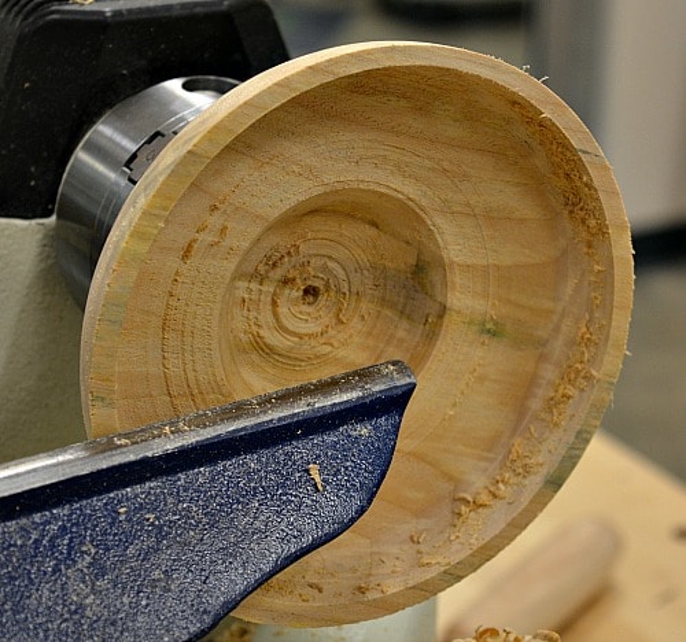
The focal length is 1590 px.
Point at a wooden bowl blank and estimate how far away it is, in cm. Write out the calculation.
Pixel: (371, 281)
Edge pixels: (210, 109), (556, 487)
Apparent span = sqrt((556 - 210)**2 + (487 - 109)**2) = 512 px
Real span ~ 16.7 cm
Distance = focal length * real span / apparent span = 1590 * 16.7 / 512 = 51.9 cm
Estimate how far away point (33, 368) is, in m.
0.576
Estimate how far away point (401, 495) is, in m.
0.548
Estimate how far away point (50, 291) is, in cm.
57.5
